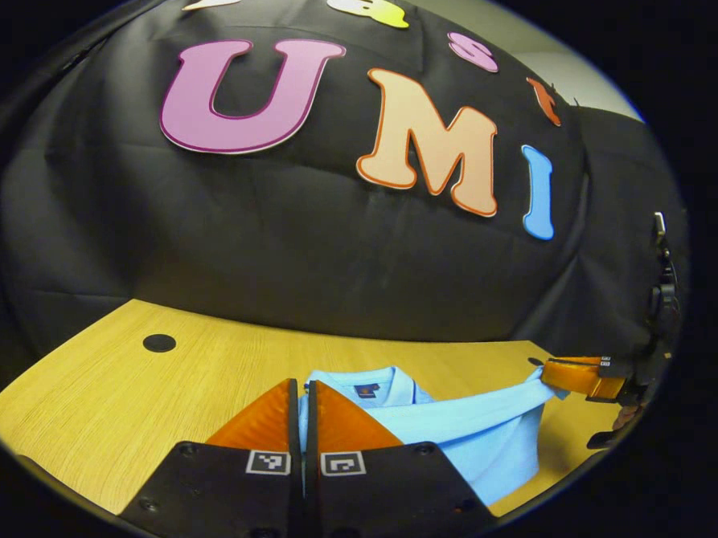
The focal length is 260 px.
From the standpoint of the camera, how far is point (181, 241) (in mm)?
349

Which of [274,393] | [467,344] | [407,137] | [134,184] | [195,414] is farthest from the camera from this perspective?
[467,344]

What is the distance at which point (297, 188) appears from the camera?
0.389 m

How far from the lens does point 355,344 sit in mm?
447

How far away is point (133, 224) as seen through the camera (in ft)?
1.019

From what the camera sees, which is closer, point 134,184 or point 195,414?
point 195,414

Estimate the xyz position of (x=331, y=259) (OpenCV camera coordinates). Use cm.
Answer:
(-4.5, -1.8, 42.9)

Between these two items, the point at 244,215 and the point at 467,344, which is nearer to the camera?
the point at 244,215

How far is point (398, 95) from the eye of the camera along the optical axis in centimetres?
39.5

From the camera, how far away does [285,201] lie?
0.389 metres

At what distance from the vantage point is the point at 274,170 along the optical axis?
372 mm

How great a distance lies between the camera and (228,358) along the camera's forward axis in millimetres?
299

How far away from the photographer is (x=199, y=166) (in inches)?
13.02

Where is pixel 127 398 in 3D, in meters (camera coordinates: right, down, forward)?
(-0.234, 0.159, 0.152)

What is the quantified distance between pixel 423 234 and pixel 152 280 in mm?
506

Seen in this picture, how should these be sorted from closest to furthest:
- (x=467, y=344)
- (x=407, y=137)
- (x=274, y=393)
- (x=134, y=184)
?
(x=274, y=393)
(x=134, y=184)
(x=407, y=137)
(x=467, y=344)

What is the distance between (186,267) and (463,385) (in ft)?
1.687

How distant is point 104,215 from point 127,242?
80 millimetres

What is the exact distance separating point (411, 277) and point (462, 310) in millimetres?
163

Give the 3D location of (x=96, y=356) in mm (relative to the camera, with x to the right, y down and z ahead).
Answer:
(-327, 131, 178)

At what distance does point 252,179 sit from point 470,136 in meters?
0.459

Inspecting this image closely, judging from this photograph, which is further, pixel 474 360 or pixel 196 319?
pixel 474 360

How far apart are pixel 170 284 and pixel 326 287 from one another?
28.0 cm
